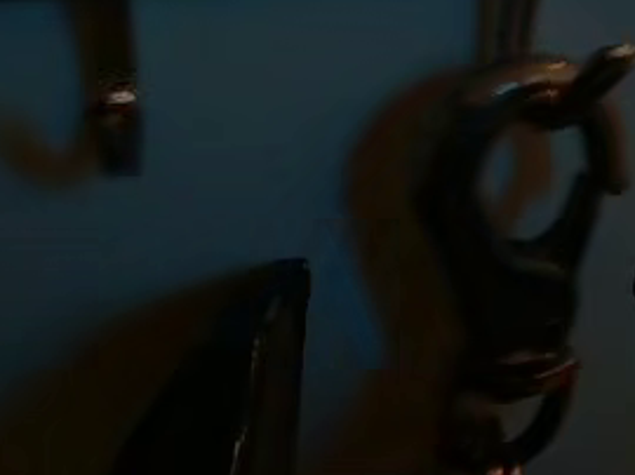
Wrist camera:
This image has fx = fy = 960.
At what distance from the camera does pixel <48, 353> appear? The camera is 10.9 cm from pixel <48, 353>.
Please report the distance between the lens and pixel <476, 325>. I'd say 10.8 cm.
Quick one: depth of pixel <245, 161>? The depth is 10.3 cm.
